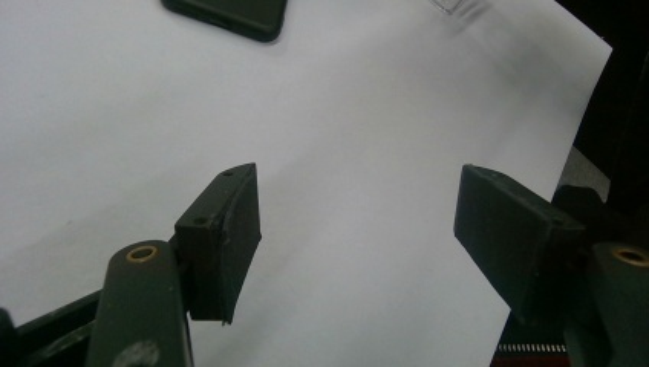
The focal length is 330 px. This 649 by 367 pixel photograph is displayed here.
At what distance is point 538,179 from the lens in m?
0.259

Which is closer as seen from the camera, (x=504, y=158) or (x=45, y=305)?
(x=45, y=305)

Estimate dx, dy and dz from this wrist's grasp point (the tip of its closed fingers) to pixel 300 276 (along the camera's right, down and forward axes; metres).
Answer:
(-0.021, 0.042, 0.047)

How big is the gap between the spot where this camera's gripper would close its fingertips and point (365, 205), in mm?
80

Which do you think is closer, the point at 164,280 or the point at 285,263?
the point at 164,280

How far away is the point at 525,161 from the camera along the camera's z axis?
264 mm

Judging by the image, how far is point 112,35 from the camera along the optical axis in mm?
184

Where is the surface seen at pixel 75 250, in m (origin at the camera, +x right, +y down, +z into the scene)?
(-0.099, 0.026, 0.131)

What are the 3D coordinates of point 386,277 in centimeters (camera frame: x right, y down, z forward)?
(3.2, 4.9, 17.4)

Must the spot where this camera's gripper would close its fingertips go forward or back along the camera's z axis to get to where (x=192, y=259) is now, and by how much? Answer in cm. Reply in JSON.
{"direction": "back", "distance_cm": 3.7}

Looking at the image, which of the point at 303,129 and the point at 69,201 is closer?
the point at 69,201

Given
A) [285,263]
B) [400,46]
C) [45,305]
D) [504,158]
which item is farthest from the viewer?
[400,46]

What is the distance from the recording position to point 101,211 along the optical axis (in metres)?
0.141

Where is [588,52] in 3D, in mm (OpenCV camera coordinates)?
(325, -162, 406)

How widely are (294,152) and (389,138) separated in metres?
0.069

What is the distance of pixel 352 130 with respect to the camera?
8.41 inches

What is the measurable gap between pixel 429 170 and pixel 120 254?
0.620 ft

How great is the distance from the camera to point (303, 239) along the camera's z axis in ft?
0.550

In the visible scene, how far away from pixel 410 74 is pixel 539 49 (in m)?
0.207

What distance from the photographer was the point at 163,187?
155mm

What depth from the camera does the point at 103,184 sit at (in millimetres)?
146

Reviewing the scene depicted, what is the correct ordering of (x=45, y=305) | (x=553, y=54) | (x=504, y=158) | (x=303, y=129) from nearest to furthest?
(x=45, y=305) < (x=303, y=129) < (x=504, y=158) < (x=553, y=54)

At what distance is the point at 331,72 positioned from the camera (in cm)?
23.2

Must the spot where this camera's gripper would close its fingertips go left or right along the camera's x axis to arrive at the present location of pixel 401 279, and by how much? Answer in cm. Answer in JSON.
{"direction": "right", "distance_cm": 3.1}

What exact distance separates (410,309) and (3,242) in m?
0.177

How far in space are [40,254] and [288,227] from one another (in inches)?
3.94
